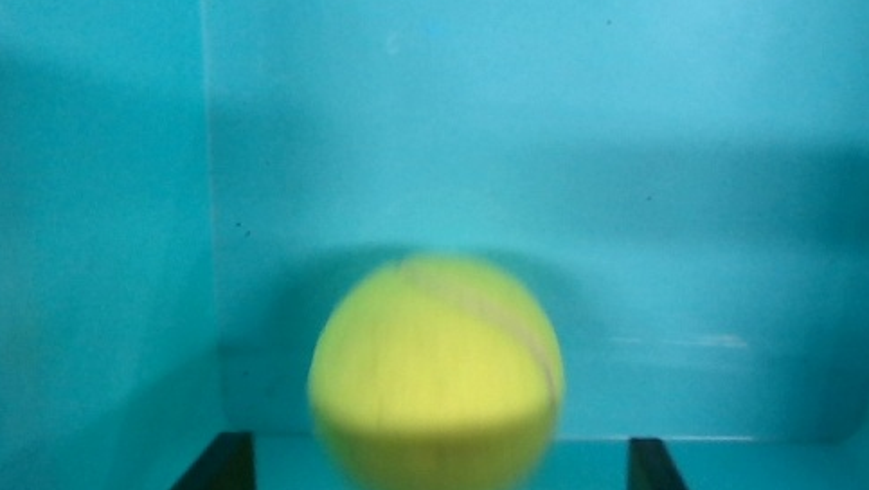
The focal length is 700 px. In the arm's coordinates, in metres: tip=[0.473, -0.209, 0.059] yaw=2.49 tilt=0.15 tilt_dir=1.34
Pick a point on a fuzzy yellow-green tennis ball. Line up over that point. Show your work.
Fuzzy yellow-green tennis ball: at (438, 368)
Going straight down, the gripper lands at: (445, 411)
Offset right in the image ≈ -0.002 m
Offset up in the image ≈ 0.009 m
Image right, in the arm's axes = (cos(yaw), sin(yaw)) = (cos(2.49), sin(2.49)) = (-0.795, 0.606)
Image up, in the arm's axes = (-sin(yaw), cos(yaw)) = (-0.606, -0.795)
Move = offset right · image right + offset up · image up = -0.002 · (-0.795, 0.606) + 0.009 · (-0.606, -0.795) = (-0.004, -0.008) m
Target = tip + move = (0.473, -0.209) + (-0.004, -0.008) = (0.469, -0.217) m
Length of the move = √((-0.004)² + (-0.008)²) = 0.009 m
Already lined up (within 0.02 m)? 0.009 < 0.02, so yes
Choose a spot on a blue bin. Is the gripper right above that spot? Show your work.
Blue bin: at (693, 47)
Going straight down, the gripper lands at: (445, 411)
Offset right in the image ≈ 0.075 m
Offset up in the image ≈ 0.091 m
Image right, in the arm's axes = (cos(yaw), sin(yaw)) = (cos(2.49), sin(2.49)) = (-0.795, 0.606)
Image up, in the arm's axes = (-sin(yaw), cos(yaw)) = (-0.606, -0.795)
Move = offset right · image right + offset up · image up = 0.075 · (-0.795, 0.606) + 0.091 · (-0.606, -0.795) = (-0.115, -0.027) m
Target = tip + move = (0.473, -0.209) + (-0.115, -0.027) = (0.358, -0.236) m
Length of the move = √((-0.115)² + (-0.027)²) = 0.118 m
Lined up (within 0.02 m)? 0.118 ≥ 0.02, so no
